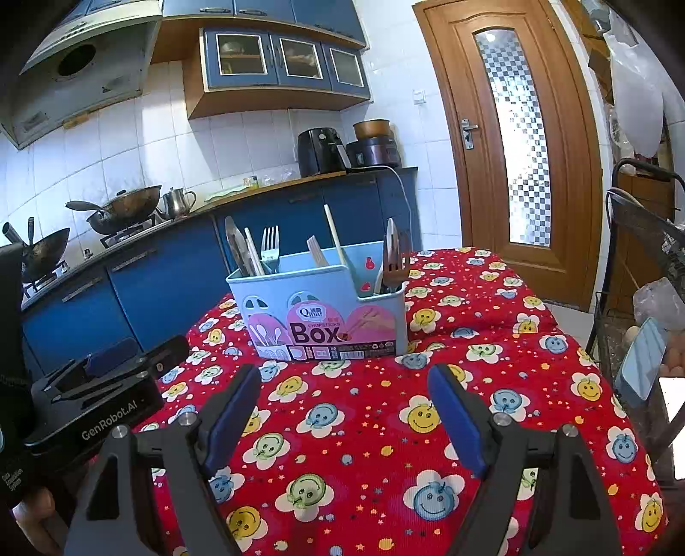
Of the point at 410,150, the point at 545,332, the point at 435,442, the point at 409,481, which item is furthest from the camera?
the point at 410,150

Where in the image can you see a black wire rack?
(633, 211)

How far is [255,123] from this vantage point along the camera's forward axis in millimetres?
1192

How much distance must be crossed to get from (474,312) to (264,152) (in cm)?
142.2

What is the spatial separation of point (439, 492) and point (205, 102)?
139.9 centimetres

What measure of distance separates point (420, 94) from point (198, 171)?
51.88 inches

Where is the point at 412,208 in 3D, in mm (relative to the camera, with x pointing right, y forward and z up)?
(425, 1516, 549)

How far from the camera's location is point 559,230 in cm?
101.0

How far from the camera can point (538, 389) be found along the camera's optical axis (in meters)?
0.173

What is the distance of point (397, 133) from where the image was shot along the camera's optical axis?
140.5 centimetres

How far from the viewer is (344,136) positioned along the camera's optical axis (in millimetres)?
1659

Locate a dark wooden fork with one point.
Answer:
[392,267]

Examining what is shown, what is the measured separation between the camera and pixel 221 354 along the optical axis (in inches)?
13.16

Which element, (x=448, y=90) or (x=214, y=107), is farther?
(x=448, y=90)

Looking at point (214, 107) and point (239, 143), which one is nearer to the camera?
point (214, 107)

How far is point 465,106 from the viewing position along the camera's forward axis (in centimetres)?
104.5

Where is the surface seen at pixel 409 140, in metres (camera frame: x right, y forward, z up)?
(0.409, 1.383, 0.971)

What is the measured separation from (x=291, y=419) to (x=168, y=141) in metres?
1.356

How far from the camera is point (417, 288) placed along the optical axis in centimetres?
39.4
